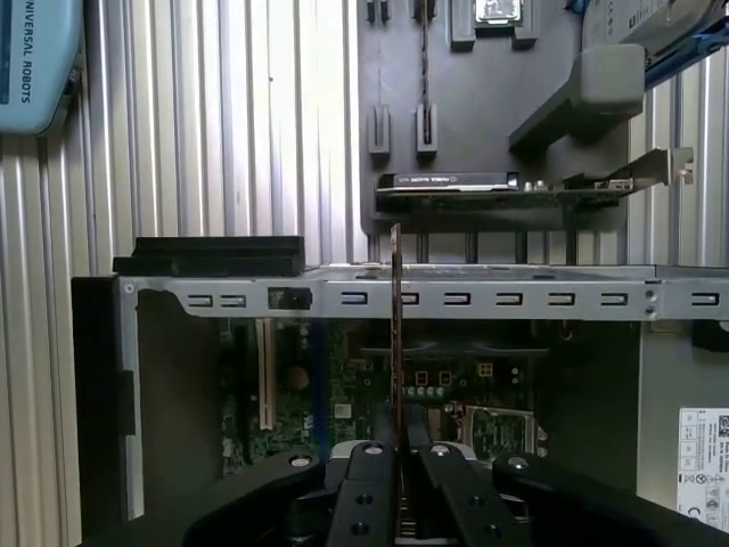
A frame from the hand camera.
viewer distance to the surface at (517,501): 103 millimetres
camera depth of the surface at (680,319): 189 millimetres
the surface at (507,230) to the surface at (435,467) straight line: 280 millimetres
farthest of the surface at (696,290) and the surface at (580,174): the surface at (580,174)
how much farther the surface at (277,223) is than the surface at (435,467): 257 millimetres
